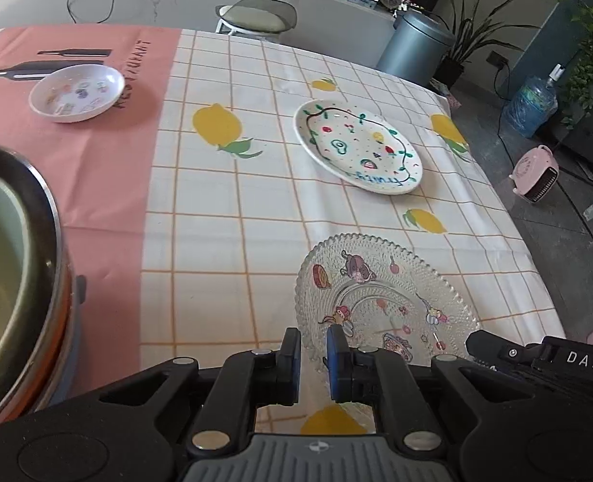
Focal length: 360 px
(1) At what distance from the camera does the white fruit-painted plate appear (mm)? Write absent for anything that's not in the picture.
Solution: Around 354 mm.
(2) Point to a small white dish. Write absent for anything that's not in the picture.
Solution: (77, 94)
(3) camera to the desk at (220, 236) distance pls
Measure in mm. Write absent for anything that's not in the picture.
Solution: Around 243 mm.
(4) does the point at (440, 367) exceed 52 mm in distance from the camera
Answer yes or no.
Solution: Yes.
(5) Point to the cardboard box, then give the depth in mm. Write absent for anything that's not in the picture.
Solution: absent
